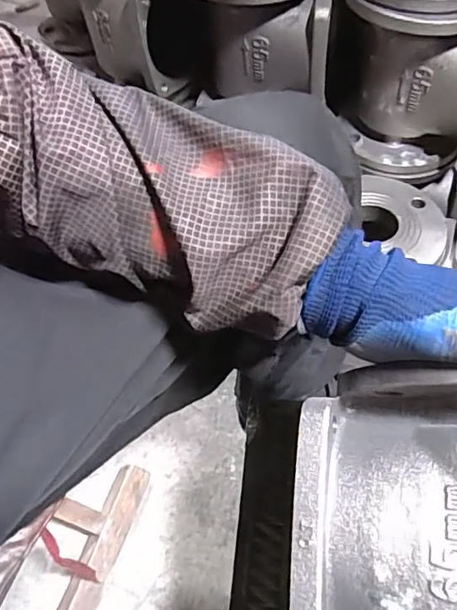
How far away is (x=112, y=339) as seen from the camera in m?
0.332

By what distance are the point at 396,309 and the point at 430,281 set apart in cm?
2.3

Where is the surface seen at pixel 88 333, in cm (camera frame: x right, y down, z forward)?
(-8.2, 1.8, 33.1)

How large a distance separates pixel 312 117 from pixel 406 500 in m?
0.233

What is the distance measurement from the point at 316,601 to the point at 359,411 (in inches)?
4.37

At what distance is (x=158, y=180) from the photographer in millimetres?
260

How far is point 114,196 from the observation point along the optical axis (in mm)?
270

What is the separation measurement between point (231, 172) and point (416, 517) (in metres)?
0.202

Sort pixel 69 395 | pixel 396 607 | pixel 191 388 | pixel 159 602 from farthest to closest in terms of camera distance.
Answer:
pixel 159 602 → pixel 191 388 → pixel 69 395 → pixel 396 607

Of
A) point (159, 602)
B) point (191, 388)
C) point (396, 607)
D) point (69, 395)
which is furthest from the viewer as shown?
point (159, 602)

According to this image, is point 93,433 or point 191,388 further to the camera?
point 191,388

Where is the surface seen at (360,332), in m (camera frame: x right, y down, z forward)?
(0.067, 0.014, 0.261)

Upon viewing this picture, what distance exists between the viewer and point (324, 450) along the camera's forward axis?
0.298m

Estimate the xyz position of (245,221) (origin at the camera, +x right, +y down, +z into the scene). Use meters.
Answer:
(0.010, -0.040, 0.259)

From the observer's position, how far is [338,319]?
0.265 meters

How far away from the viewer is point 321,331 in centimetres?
27.9

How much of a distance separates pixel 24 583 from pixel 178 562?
173 millimetres

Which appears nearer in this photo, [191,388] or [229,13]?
[191,388]

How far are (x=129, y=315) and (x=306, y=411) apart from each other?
0.120m

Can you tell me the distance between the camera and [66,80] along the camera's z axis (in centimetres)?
27.3

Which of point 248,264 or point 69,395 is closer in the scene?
point 248,264

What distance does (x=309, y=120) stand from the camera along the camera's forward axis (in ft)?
1.095

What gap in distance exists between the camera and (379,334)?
25.6cm
